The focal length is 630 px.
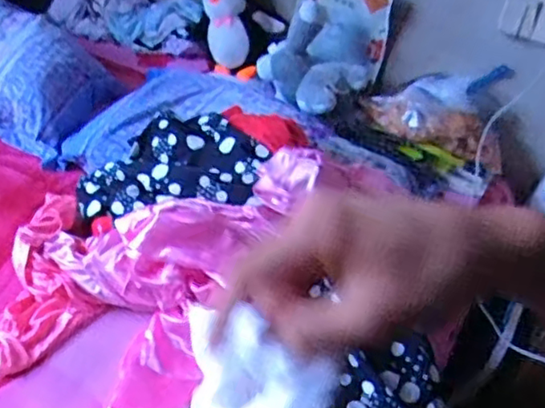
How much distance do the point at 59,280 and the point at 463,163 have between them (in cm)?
77.9

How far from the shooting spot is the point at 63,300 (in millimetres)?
925

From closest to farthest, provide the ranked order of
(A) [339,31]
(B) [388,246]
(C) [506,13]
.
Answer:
(B) [388,246] → (C) [506,13] → (A) [339,31]

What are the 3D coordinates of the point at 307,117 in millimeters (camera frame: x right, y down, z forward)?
(66, -171, 1255)

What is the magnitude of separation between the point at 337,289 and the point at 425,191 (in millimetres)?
951

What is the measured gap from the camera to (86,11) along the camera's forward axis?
1.55m

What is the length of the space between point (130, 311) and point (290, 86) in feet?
2.05

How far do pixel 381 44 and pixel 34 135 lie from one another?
2.402 feet

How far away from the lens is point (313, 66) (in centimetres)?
130.4

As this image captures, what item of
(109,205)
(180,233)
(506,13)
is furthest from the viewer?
(506,13)

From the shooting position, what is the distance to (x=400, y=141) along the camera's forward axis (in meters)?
1.25

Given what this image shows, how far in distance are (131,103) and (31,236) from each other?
0.34 meters

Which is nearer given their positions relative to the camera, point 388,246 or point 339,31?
point 388,246

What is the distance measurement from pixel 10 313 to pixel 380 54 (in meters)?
0.89

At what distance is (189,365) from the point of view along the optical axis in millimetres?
908

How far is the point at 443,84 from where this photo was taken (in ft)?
4.14

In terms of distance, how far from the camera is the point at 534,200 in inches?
49.71

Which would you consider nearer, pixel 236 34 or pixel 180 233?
pixel 180 233

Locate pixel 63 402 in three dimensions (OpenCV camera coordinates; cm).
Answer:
(-28.8, 27.4, 84.6)

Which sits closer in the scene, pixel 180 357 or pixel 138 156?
pixel 180 357

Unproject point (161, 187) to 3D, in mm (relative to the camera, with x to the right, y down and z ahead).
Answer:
(-183, -27, 1026)

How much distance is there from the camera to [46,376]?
860 mm

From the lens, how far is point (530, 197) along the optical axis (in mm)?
1263
